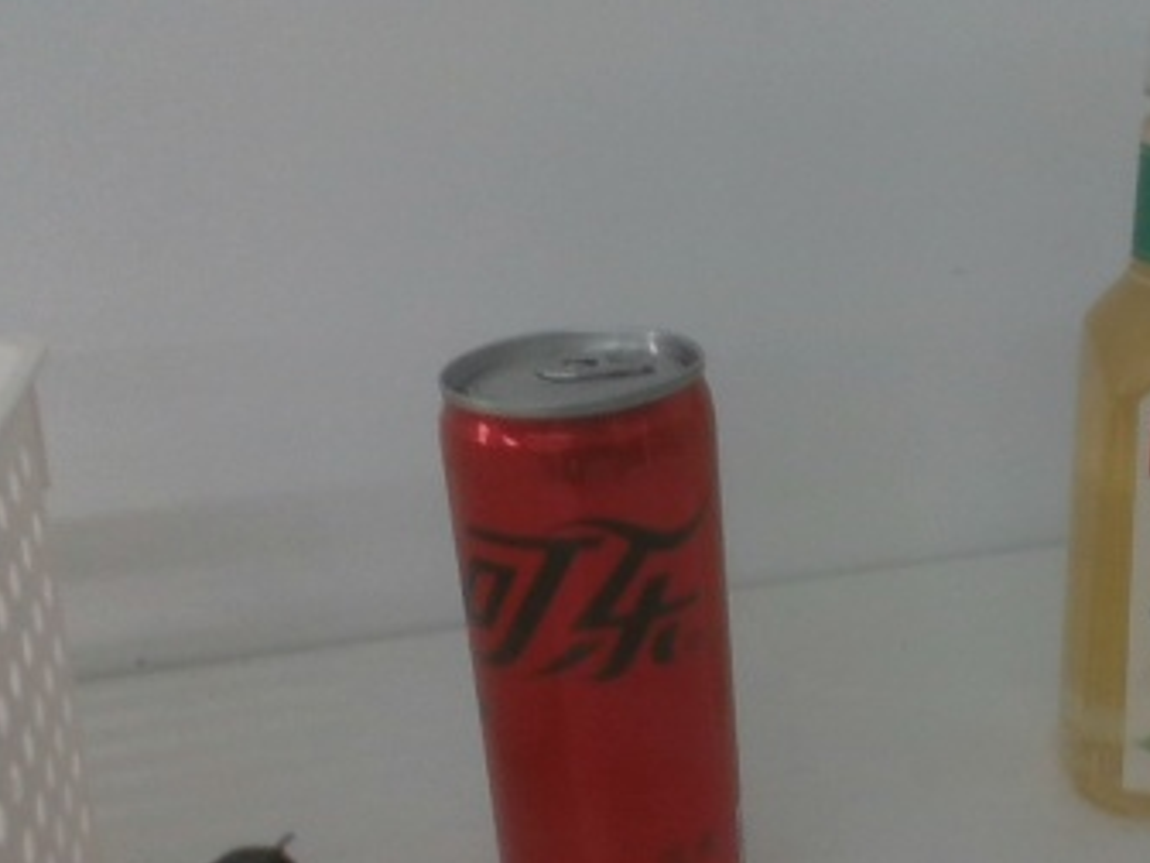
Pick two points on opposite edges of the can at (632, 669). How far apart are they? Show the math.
Actual size ~ 5.3 cm
Edge pixels: (477, 679), (730, 663)
Apparent size = sqrt((730 - 477)**2 + (679 - 663)**2) = 254 px
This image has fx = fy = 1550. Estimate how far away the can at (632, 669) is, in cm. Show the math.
Distance from the camera = focal length * actual size / apparent size = 1550 * 5.3 / 254 = 32.3 cm
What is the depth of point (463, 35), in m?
0.459
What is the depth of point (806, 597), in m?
0.550
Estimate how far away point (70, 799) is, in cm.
36.8
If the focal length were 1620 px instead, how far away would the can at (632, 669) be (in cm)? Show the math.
Distance from the camera = focal length * actual size / apparent size = 1620 * 5.3 / 254 = 33.8 cm
